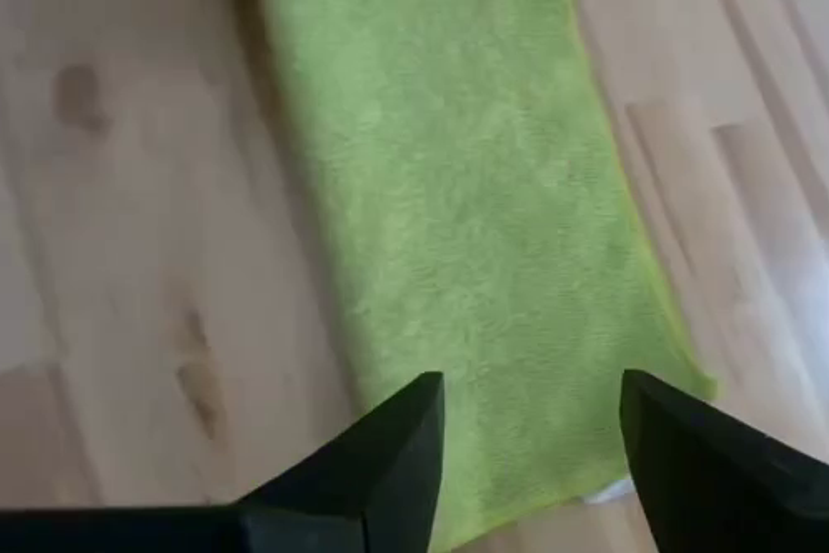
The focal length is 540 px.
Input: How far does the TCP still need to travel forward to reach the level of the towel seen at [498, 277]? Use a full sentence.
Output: Along the gripper's pointing direction, the towel seen at [498, 277] lies ahead of the fingertips by 139 mm.
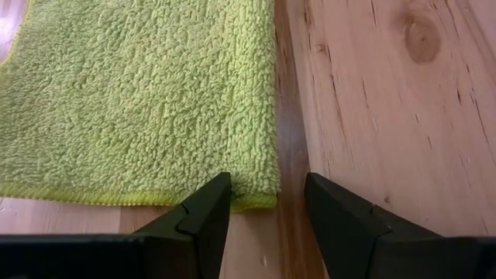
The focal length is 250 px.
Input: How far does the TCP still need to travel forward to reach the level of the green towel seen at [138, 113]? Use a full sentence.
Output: Along the gripper's pointing direction, the green towel seen at [138, 113] lies ahead of the fingertips by 24 mm.
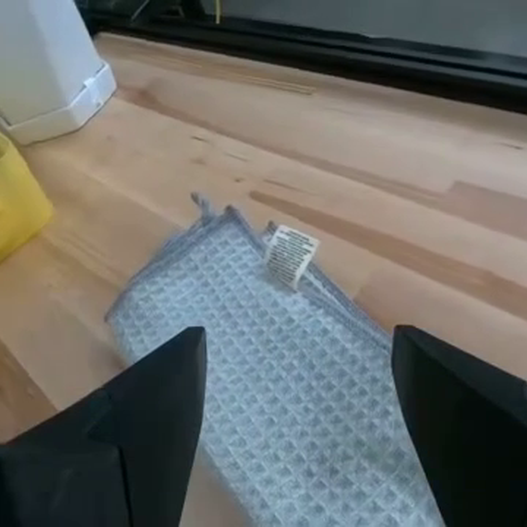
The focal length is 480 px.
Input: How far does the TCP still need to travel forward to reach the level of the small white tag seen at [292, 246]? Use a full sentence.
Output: Along the gripper's pointing direction, the small white tag seen at [292, 246] lies ahead of the fingertips by 171 mm.
